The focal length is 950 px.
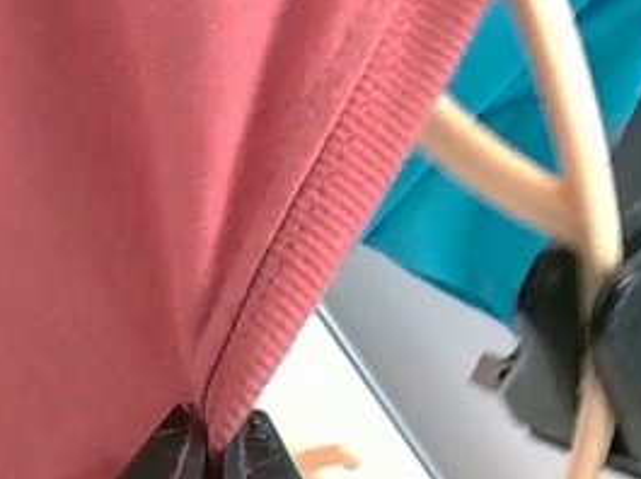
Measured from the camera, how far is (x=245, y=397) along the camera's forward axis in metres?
0.124

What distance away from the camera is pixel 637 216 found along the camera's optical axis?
217 millimetres

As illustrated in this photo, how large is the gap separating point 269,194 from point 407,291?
711mm

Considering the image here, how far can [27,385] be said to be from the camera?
0.148 metres

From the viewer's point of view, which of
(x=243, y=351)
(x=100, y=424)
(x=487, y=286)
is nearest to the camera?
(x=243, y=351)

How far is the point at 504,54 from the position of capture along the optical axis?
0.537 m

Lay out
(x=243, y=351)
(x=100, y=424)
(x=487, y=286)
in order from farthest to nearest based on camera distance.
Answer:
(x=487, y=286) > (x=100, y=424) > (x=243, y=351)

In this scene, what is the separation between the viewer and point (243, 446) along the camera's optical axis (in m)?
0.120

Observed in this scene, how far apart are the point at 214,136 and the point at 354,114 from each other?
0.019 metres

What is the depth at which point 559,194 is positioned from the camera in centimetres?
17.4

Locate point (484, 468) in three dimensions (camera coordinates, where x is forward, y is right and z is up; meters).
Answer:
(0.805, 0.140, -0.196)

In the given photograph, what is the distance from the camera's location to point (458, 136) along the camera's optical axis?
0.569 ft

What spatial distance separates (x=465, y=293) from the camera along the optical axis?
0.600 meters

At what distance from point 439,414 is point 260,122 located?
0.722 metres

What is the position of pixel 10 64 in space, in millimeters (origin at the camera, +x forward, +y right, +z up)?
(144, -48, 27)

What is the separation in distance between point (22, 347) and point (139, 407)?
23 millimetres

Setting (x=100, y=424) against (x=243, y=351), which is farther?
(x=100, y=424)

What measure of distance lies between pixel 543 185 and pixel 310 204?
0.211 ft

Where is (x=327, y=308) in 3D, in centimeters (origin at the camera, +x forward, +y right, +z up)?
(86.5, 0.6, -6.4)

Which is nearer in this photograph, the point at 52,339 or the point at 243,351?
the point at 243,351

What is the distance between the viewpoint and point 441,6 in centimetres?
13.5
